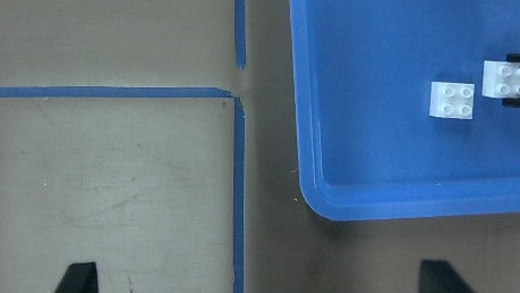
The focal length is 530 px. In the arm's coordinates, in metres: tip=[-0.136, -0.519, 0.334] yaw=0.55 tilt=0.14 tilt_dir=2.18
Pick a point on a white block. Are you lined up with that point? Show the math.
White block: at (452, 99)
Spot straight below the gripper: (240, 148)
Error right in the picture: about 0.193 m
Error up in the picture: about 0.043 m
Picture right, in the arm's axes = (cos(yaw), sin(yaw)) = (cos(0.55), sin(0.55)) = (0.853, 0.523)
Picture up, in the arm's axes = (-sin(yaw), cos(yaw)) = (-0.523, 0.853)
Move = error right * picture right + error up * picture up = 0.193 * (0.853, 0.523) + 0.043 * (-0.523, 0.853) = (0.142, 0.138) m
New position = tip + move = (-0.136, -0.519) + (0.142, 0.138) = (0.006, -0.381) m
Length of the move = sqrt(0.142^2 + 0.138^2) = 0.198 m
Lined up (within 0.02 m)? 0.198 >= 0.02, so no
